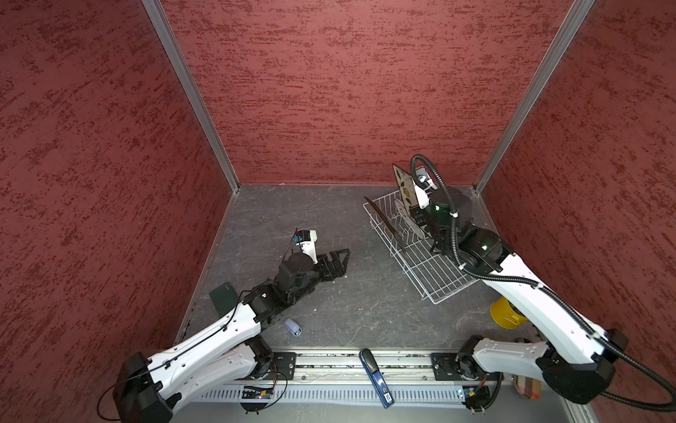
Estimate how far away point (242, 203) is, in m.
1.177
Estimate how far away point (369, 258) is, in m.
0.992
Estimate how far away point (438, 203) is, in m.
0.466
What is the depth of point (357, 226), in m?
1.098
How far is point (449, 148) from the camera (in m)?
1.123
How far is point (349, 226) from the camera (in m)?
1.102
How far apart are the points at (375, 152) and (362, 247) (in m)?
0.426
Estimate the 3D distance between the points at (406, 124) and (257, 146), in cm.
64.0
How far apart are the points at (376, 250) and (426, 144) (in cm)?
50.5
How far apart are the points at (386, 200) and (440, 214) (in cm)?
58.6
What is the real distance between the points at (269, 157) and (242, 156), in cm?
12.5
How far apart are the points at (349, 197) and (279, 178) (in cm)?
36.1
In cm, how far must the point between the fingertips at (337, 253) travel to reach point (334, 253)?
10.3
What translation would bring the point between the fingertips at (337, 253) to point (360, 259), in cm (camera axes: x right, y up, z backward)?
8.3, -6.2, -23.4
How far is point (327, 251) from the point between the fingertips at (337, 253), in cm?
26.8
